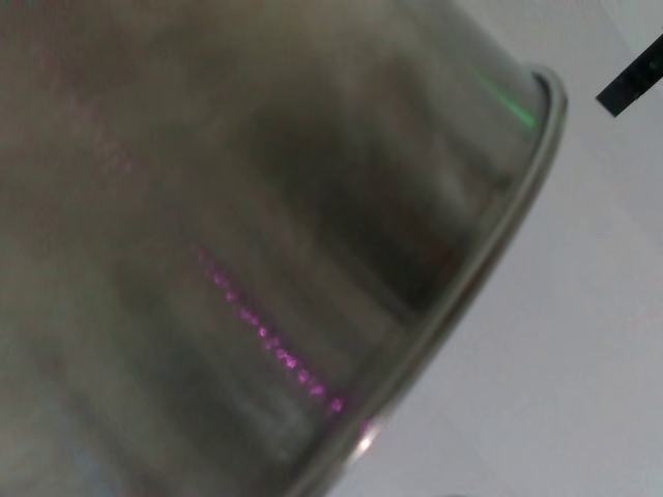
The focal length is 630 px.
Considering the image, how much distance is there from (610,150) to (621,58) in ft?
0.248

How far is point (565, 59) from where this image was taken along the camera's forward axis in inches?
20.44

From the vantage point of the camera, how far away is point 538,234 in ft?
1.847

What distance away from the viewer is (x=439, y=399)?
1.985 feet

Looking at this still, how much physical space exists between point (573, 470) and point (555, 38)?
0.414 m

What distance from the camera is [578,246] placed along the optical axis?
22.36 inches

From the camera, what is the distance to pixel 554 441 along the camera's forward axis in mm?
624

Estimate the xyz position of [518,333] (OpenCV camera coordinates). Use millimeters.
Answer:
(169, 79, 590)

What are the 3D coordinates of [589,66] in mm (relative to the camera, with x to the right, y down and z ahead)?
(207, -151, 521)

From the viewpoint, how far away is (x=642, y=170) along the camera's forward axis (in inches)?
21.57

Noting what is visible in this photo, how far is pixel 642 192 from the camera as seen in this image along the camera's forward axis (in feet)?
1.817

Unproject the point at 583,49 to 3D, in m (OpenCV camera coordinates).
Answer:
(0.200, -0.164, 0.517)

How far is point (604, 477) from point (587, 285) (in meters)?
0.208

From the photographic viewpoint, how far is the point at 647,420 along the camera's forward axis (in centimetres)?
62.2

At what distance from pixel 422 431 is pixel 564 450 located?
5.67 inches

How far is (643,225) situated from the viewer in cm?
56.3

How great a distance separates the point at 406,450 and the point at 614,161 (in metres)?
0.331

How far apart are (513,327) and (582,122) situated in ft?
0.633
